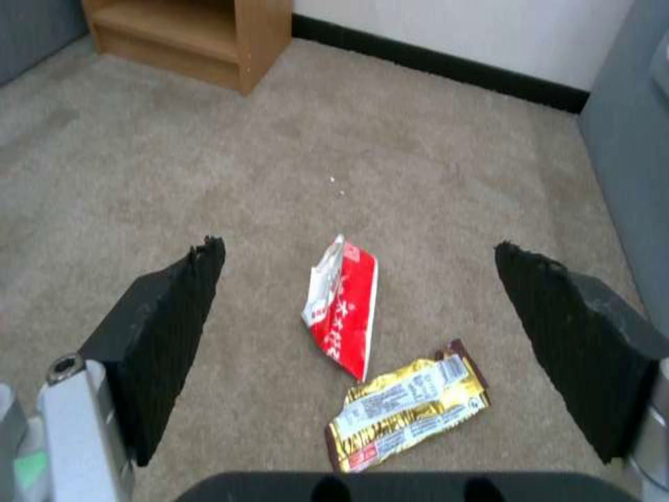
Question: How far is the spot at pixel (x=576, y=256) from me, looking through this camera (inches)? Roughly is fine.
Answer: It's 24in away.

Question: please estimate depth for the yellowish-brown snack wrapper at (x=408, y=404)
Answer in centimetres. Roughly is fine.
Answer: It's roughly 40cm from the lens.

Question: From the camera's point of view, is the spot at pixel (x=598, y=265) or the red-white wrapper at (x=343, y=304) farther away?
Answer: The spot at pixel (x=598, y=265) is farther.

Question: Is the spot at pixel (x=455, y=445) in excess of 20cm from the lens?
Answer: Yes.

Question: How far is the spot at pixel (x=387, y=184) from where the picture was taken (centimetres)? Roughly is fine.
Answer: Looks like 66cm.

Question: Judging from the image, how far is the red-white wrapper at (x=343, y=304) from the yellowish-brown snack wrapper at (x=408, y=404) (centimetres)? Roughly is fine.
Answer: About 13cm.

